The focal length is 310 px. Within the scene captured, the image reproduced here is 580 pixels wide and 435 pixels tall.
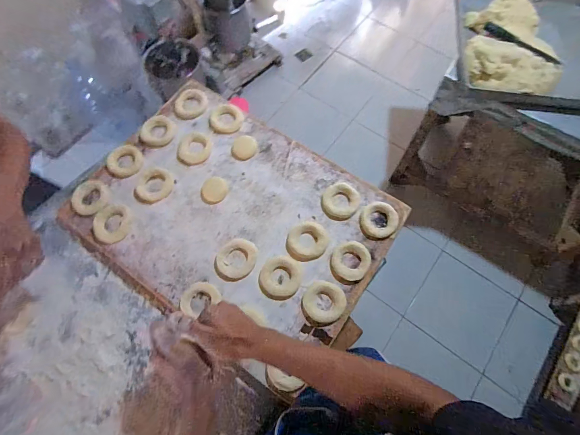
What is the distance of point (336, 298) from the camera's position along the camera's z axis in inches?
22.10

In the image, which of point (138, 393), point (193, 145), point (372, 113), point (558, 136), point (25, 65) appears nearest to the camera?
point (138, 393)

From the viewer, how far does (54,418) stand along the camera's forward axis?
53.4cm

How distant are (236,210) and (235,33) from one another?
56.34 inches

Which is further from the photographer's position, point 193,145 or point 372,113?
point 372,113

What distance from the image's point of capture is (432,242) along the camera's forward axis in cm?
152.6

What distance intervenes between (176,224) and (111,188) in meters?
0.16

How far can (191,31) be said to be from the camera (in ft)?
6.04

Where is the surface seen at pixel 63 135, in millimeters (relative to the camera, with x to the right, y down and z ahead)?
(-1181, -429, 1625)

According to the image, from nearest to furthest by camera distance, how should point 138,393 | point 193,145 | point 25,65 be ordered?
point 138,393, point 193,145, point 25,65

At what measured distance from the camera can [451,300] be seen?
4.900ft

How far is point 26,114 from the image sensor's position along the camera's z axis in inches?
57.31

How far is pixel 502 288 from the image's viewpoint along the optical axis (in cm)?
138.0

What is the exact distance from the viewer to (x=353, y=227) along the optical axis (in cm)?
61.1

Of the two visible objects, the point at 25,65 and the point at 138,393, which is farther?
the point at 25,65

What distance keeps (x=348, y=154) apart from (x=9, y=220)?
60.04 inches

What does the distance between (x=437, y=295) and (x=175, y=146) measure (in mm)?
1370

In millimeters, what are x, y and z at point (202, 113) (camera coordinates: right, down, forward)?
(-200, -239, 716)

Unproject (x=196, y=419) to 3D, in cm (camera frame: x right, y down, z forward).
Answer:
(-12.7, 27.4, 42.3)

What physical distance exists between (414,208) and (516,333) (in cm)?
68.3

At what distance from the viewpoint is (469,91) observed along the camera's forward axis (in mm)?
1008

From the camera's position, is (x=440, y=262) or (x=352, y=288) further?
(x=440, y=262)

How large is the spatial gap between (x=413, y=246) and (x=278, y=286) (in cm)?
120.8
